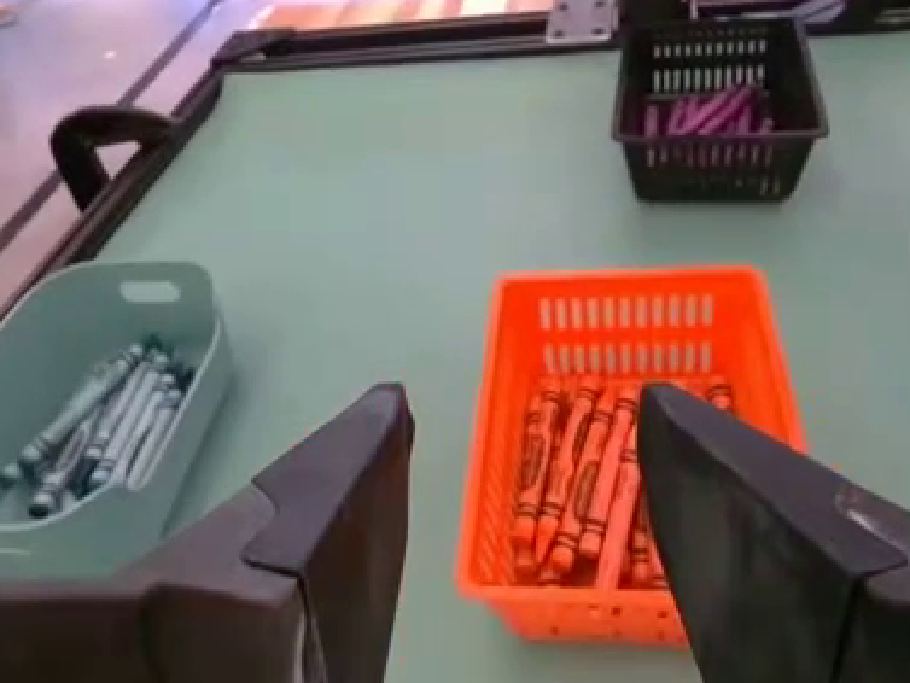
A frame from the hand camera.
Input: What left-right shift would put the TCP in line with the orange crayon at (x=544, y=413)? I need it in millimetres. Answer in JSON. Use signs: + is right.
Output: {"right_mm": 30}
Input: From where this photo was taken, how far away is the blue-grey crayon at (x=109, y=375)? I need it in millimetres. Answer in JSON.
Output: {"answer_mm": 402}
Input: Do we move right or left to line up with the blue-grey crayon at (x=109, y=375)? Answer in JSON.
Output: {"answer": "left"}
